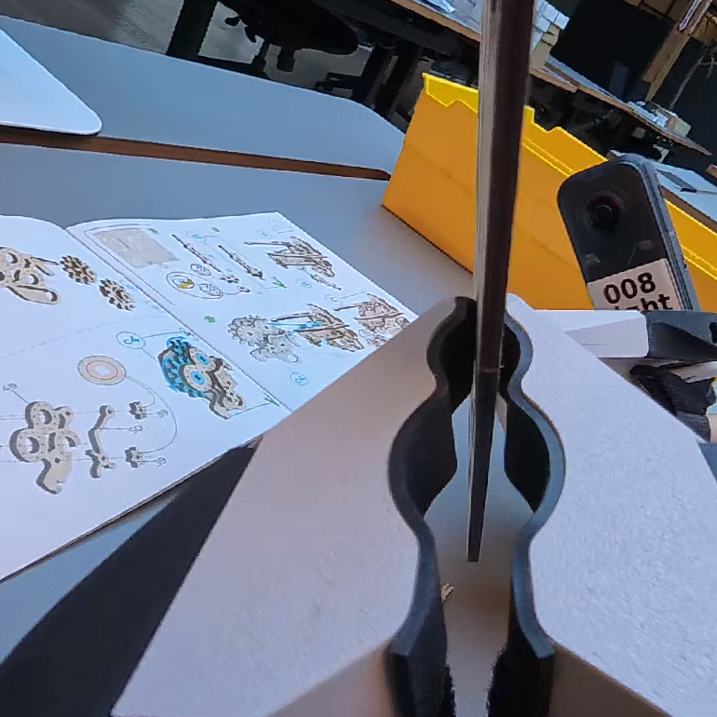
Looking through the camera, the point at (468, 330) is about 12 centimeters away.
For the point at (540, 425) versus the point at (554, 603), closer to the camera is the point at (554, 603).
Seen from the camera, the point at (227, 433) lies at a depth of 28 centimeters.
